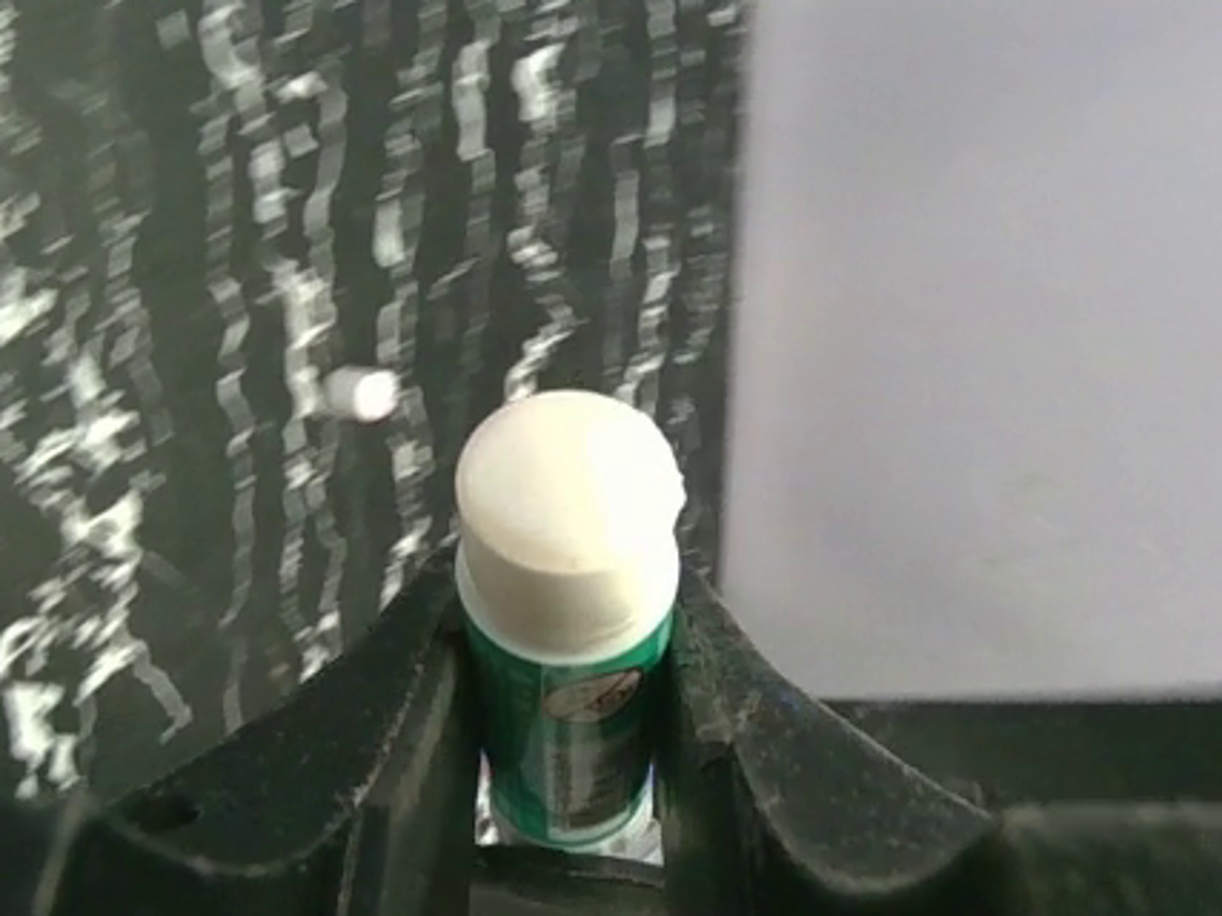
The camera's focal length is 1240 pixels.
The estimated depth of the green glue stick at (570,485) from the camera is 3.7in.
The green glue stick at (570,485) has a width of 0.7in.
